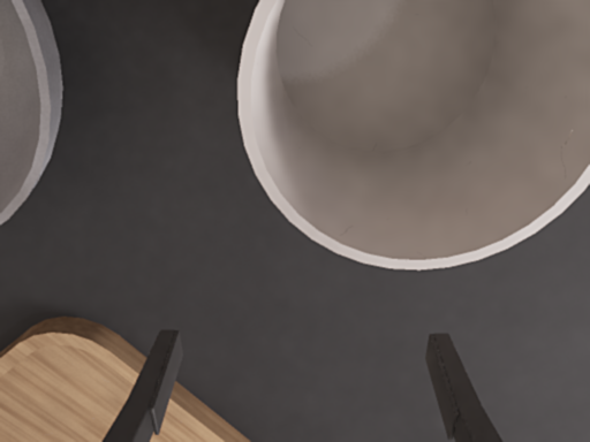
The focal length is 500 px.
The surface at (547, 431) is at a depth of 29 cm.
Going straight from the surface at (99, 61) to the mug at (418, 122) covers 13 cm.
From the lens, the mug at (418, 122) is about 20 cm away.
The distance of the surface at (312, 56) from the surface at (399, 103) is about 4 cm.
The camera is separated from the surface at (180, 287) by 25 cm.
